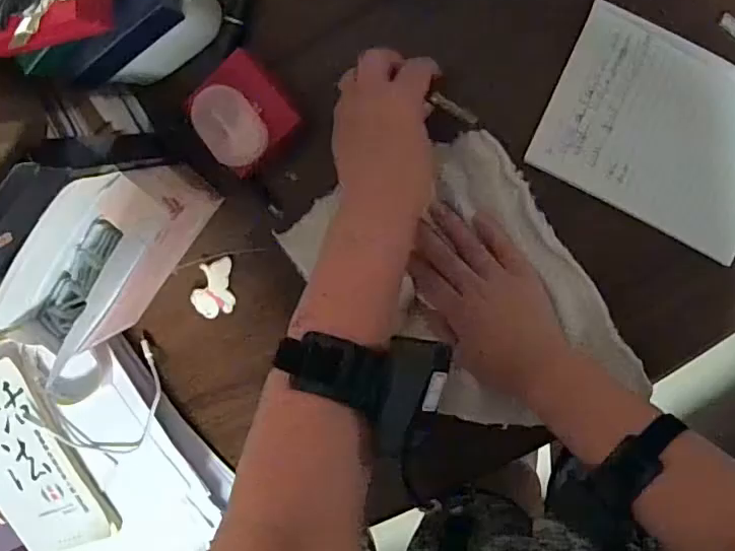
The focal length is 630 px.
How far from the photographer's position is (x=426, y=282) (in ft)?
1.58

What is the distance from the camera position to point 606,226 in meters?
0.48

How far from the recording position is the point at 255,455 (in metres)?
0.34

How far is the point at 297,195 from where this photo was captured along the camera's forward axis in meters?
0.51

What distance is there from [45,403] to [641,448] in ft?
1.68

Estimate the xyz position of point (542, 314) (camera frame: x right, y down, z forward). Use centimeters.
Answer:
(13.3, 3.0, 46.4)

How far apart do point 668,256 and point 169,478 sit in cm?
47.8

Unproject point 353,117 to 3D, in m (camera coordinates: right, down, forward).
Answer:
(-0.010, -0.109, 0.425)

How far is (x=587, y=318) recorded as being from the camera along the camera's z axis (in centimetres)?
48.2

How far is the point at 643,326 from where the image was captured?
1.600 feet

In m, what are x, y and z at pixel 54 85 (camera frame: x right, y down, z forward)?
(-0.230, -0.136, 0.403)

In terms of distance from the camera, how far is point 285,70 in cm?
48.8

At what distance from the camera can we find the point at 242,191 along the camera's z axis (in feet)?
1.69

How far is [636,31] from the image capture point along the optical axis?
0.43 m

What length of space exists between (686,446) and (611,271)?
16.2 cm
